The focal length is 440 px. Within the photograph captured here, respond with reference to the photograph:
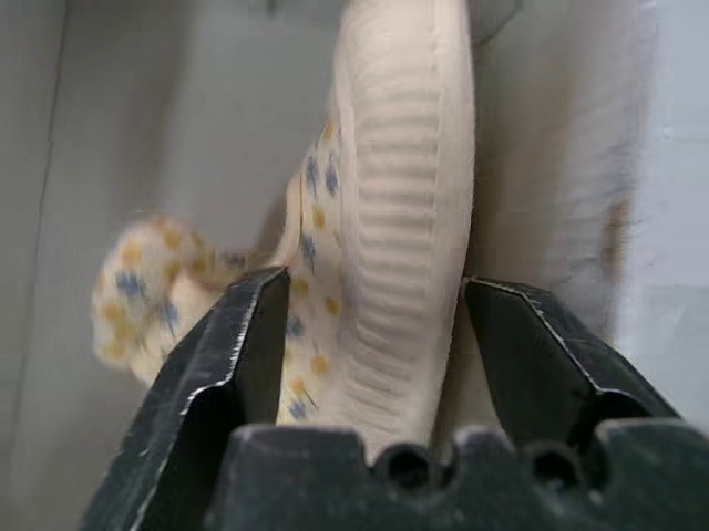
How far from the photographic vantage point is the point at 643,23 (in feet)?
0.25

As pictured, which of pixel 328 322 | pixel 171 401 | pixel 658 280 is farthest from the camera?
pixel 328 322

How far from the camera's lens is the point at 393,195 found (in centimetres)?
9.1

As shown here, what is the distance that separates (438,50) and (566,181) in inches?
1.46

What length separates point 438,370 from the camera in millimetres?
102

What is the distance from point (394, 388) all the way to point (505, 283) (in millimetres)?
36

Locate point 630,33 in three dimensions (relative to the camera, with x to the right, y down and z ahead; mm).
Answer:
(50, -41, 77)

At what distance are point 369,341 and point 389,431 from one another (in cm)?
2.2

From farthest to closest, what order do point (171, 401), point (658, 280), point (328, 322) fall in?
point (328, 322)
point (658, 280)
point (171, 401)

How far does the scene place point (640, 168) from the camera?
0.08 metres

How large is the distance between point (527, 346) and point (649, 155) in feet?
0.13

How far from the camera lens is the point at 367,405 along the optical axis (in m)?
0.11

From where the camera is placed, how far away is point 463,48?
0.284ft

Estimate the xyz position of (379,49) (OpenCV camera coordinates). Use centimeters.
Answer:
(0.6, -4.4, 8.9)

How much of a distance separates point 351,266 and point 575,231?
0.05 meters

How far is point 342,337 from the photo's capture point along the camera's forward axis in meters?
0.11

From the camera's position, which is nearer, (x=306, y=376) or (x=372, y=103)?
(x=372, y=103)

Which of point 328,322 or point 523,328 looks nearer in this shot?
point 523,328

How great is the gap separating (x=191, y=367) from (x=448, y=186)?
0.192 feet

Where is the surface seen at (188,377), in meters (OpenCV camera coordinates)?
(-0.023, 0.016, 0.062)

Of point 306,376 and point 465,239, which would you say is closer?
point 465,239

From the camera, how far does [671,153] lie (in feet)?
0.26

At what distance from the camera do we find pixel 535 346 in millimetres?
74
